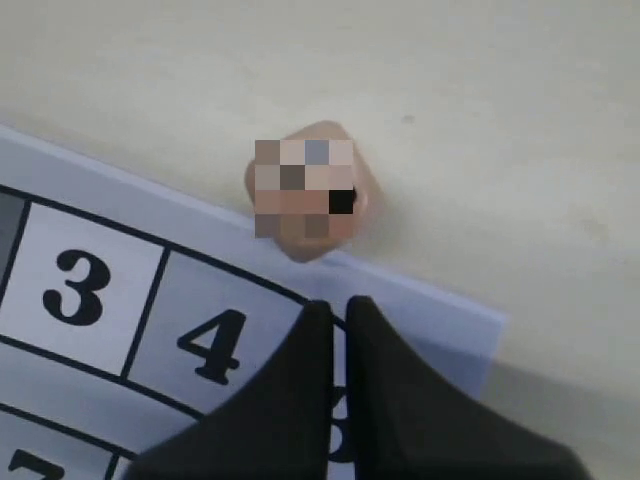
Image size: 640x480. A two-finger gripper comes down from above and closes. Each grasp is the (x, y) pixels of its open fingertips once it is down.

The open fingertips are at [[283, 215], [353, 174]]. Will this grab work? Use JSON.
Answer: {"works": false, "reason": "too_narrow"}

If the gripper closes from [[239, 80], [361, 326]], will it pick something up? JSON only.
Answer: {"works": true}

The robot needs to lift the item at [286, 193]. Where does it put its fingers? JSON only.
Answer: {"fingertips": [[241, 243], [397, 144]]}

